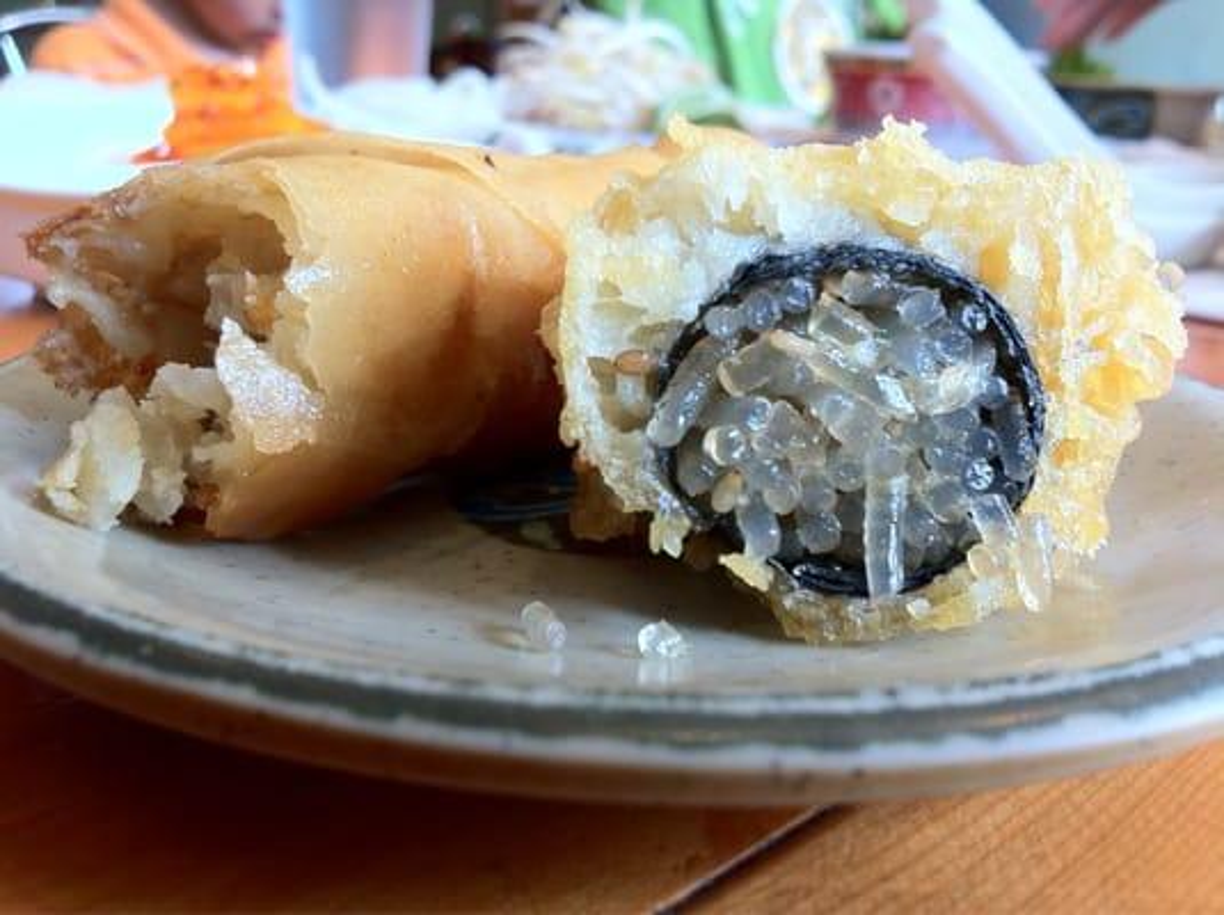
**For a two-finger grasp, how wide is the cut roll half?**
1.8 in

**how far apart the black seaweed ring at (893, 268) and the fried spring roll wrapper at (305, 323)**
approx 1.8 in

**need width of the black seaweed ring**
Approximately 1.1 in.

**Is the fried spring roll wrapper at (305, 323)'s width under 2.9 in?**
Yes.

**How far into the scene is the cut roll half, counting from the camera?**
It's roughly 6.6 in from the lens.

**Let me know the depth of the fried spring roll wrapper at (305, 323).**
Somewhere near 7.1 in.

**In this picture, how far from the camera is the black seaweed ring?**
6.7 in or so.

